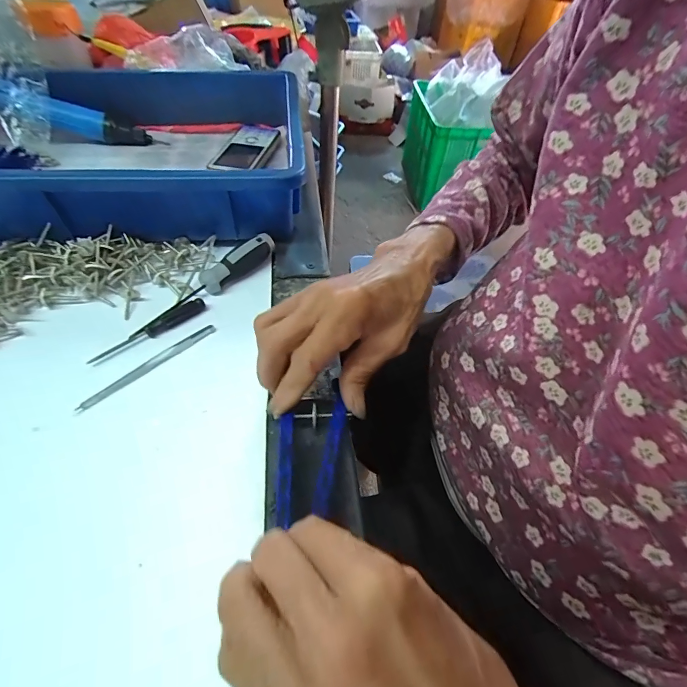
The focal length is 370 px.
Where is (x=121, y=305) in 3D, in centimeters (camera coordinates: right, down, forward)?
(-18.9, -3.2, 31.9)

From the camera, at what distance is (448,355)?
26.9cm

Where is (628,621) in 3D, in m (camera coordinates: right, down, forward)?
(0.140, 0.137, 0.184)

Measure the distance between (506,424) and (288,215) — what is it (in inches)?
10.74

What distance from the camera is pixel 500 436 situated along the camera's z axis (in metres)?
0.227

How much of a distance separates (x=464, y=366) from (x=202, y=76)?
50.9 centimetres

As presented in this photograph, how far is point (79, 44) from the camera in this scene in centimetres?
51.3

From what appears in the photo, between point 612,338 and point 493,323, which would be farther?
point 493,323

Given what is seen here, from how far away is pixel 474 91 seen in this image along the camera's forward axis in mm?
1848

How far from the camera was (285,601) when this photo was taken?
0.401 feet

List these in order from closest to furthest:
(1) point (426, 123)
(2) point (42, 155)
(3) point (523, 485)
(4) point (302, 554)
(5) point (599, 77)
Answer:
(4) point (302, 554)
(5) point (599, 77)
(3) point (523, 485)
(2) point (42, 155)
(1) point (426, 123)

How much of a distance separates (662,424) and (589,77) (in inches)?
6.17

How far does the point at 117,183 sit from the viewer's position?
0.308 metres

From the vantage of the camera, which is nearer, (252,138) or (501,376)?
(501,376)

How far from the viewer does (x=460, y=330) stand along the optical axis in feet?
0.880

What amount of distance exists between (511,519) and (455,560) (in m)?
0.066

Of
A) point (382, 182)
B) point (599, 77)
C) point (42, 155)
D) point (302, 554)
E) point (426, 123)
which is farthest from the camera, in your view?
point (382, 182)

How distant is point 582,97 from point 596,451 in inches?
6.45

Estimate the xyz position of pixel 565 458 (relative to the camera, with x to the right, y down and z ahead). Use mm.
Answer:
(120, 62, 202)

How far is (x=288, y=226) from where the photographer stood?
380 mm

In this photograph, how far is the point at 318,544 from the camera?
13.4cm

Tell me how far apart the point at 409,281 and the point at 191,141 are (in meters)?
0.454

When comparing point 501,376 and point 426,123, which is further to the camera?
point 426,123
